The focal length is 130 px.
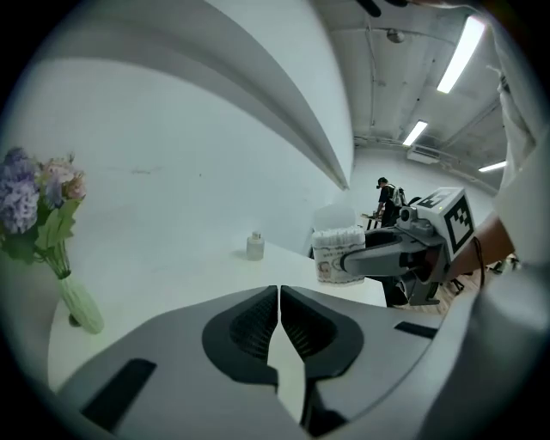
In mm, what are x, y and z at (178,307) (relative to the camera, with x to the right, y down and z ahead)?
(-221, 191, 218)

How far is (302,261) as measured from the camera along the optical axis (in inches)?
20.17

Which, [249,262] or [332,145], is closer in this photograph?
[249,262]

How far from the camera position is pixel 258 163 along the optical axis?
57.3 cm

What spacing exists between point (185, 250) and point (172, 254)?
45 mm

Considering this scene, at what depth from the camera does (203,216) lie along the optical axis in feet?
1.347

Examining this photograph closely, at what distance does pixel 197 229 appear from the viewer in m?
0.401

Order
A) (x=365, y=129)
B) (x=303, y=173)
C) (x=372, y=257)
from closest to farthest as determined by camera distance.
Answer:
1. (x=372, y=257)
2. (x=303, y=173)
3. (x=365, y=129)

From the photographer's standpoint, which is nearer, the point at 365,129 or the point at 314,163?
the point at 314,163

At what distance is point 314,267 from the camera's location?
18.74 inches

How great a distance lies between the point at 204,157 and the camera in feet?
1.189

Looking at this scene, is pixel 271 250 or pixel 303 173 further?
pixel 303 173

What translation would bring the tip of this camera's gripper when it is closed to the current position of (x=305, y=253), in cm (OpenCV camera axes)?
(34.9, 34.3, 146.5)

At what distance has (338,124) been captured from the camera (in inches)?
45.25

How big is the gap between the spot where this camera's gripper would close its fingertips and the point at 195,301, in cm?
27.9

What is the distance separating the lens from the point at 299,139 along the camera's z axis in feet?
2.772

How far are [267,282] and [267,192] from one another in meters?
0.465

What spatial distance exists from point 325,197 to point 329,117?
44.05 inches

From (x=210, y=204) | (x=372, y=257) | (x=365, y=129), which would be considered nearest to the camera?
(x=372, y=257)

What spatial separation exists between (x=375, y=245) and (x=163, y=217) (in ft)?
1.641

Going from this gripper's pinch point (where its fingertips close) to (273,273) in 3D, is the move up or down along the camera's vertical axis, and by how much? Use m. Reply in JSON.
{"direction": "down", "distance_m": 0.118}

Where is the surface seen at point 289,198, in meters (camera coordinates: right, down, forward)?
(0.086, -0.169, 0.896)

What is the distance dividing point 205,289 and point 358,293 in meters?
0.449

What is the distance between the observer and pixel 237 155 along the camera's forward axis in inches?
18.45

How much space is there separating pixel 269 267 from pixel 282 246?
20.62 inches

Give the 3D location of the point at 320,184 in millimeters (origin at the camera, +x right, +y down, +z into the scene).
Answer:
(534, -460, 1496)

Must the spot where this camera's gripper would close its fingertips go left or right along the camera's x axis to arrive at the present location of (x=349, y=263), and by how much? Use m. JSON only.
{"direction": "right", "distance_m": 0.078}
